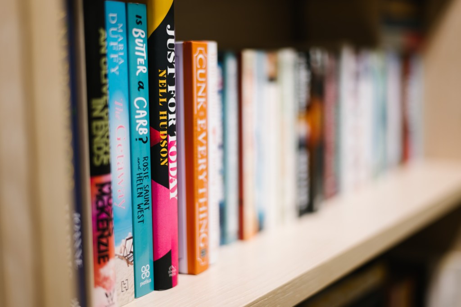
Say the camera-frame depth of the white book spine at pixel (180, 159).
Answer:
It's about 57.4 cm away.
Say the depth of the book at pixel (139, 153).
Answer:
It's about 53.2 cm away.
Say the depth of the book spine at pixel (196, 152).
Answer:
It's about 57.3 cm away.
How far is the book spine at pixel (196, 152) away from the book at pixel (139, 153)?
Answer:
Roughly 5.9 cm in a straight line.
